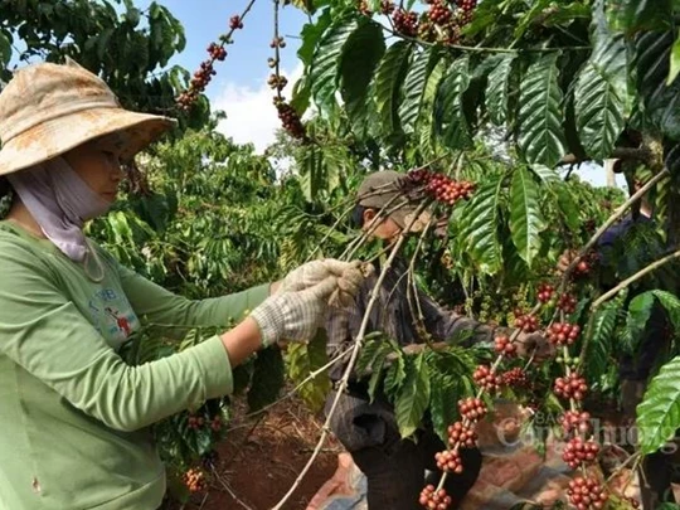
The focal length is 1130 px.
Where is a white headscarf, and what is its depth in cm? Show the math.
Position in the image: (59, 203)
Edge pixels: (33, 166), (87, 251)
Apparent size = √((87 − 33)² + (251 − 166)²) = 101 px
Physical size ≈ 21.2 cm
Depth = focal length × physical size / apparent size = 1130 × 21.2 / 101 = 237.2 cm
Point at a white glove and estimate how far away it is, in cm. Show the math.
Position in the image: (326, 271)
Edge pixels: (283, 278), (370, 272)
Apparent size = √((370 − 283)² + (278 − 272)²) = 87 px
Physical size ≈ 19.4 cm
Depth = focal length × physical size / apparent size = 1130 × 19.4 / 87 = 252.0 cm
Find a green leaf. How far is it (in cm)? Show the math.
Position in the image: (360, 71)
Edge pixels: (355, 130), (367, 23)
Apparent size = √((367 − 355)² + (130 − 23)²) = 108 px
Physical size ≈ 22.5 cm
Depth = focal length × physical size / apparent size = 1130 × 22.5 / 108 = 235.4 cm
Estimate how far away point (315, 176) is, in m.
3.100
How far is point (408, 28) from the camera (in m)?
2.419
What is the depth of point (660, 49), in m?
1.943
